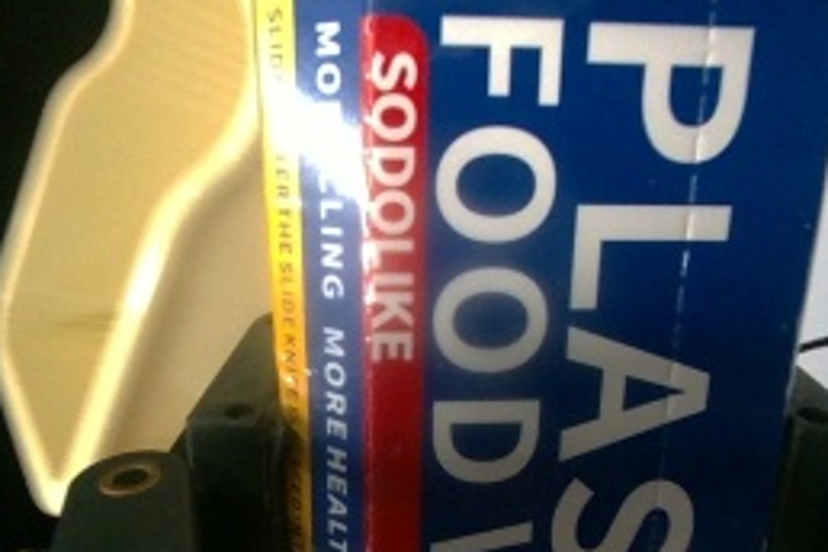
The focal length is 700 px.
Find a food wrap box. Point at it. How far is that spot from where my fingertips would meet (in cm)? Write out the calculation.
Where the fingertips would meet: pixel (477, 377), depth: about 11.2 cm
Food wrap box: pixel (550, 104), depth: about 6.2 cm
Forward = object depth - fingertip depth = 6.2 - 11.2 = -5.0 cm
Right of the fingertips: about 0.2 cm
Down from the fingertips: about -2.8 cm
Total distance = sqrt(forward^2 + right^2 + down^2) = sqrt((-5.0)^2 + 0.2^2 + (-2.8)^2) = 5.7 cm
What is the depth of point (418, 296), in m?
0.067
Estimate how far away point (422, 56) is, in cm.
6.0
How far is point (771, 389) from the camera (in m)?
0.071
